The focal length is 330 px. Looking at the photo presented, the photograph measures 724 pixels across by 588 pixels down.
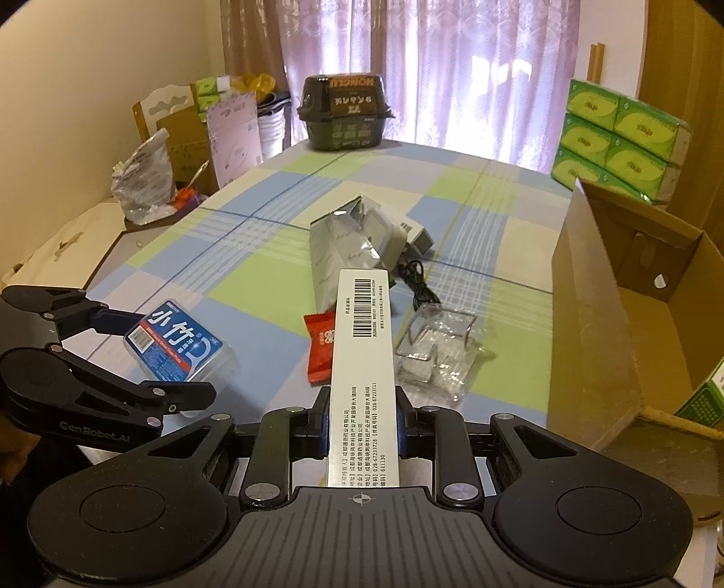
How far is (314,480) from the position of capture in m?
0.206

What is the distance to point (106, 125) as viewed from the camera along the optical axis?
1.120 meters

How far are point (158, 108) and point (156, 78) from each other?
455 millimetres

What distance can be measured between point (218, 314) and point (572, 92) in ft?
2.497

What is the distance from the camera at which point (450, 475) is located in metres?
0.063

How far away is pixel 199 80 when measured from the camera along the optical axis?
1.140 metres

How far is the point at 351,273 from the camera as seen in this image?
154 mm

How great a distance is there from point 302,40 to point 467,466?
1882mm

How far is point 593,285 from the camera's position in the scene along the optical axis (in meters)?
0.212

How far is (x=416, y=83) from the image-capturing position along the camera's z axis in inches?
51.48

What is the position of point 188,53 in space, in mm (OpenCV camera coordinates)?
(-1001, -1503, 1331)

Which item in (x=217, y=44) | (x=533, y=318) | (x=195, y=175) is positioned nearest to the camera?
(x=533, y=318)

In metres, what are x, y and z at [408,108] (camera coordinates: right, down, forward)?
(0.231, -0.981, 1.405)

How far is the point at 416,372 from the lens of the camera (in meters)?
0.284

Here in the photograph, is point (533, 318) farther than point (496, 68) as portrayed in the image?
No

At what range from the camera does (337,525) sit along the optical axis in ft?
0.161

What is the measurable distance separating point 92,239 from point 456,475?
1.460m

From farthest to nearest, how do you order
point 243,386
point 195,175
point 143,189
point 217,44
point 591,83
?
point 217,44, point 195,175, point 143,189, point 591,83, point 243,386

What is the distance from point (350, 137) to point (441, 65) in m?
0.999

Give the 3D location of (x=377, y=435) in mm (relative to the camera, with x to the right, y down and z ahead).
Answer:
(5, 39, 101)

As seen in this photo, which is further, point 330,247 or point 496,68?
point 496,68

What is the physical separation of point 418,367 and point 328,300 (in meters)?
0.107

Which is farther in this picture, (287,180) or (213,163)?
(213,163)
